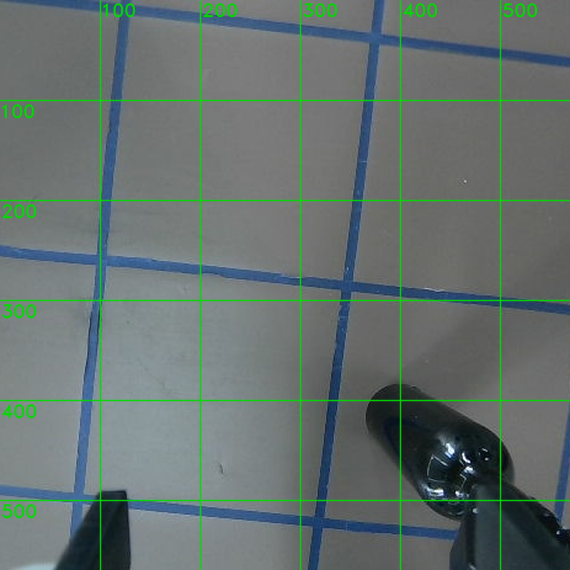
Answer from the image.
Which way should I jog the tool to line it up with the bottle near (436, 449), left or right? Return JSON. {"value": "right"}
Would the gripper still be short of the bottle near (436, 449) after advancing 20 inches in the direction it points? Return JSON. {"value": false}
